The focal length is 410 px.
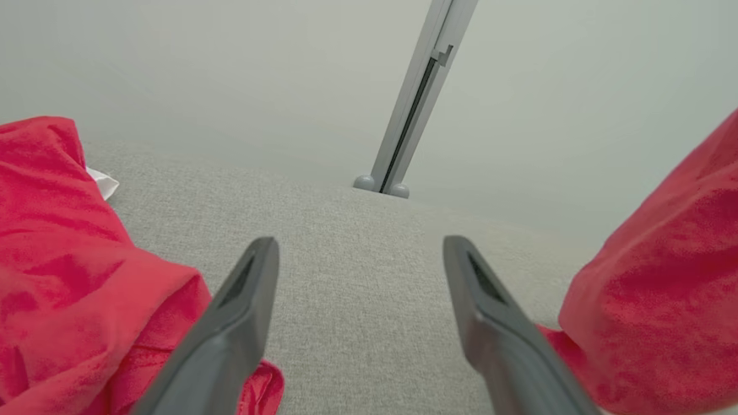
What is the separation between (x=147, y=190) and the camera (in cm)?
30.8

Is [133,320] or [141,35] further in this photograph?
[141,35]

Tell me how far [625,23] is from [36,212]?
84.2 centimetres

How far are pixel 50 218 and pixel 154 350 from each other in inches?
5.78

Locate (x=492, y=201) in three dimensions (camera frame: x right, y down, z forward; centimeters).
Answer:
(25.3, -1.2, 83.9)

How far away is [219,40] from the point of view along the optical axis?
2.047 ft

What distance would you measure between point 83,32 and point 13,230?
494 mm

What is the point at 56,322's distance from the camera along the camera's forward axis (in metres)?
0.126

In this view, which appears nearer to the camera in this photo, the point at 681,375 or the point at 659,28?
the point at 681,375

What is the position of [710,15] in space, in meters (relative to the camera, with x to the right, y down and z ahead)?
(0.597, -0.337, 0.702)

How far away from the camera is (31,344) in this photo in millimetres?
122

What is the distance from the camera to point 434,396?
22.6 cm

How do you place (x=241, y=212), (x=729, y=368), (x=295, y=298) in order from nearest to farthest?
(x=729, y=368) → (x=295, y=298) → (x=241, y=212)

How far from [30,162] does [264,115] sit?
458 millimetres

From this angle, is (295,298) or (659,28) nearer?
(295,298)

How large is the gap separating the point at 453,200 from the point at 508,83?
23.8cm

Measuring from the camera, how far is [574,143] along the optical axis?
796 millimetres

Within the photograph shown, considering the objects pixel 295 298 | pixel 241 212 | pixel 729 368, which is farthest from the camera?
pixel 241 212

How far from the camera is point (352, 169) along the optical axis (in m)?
0.767

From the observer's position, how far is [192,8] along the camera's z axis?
23.48 inches

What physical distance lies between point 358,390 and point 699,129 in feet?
3.042

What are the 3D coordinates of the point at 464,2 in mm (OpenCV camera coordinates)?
(152, -324, 655)

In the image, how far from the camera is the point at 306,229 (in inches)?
12.95
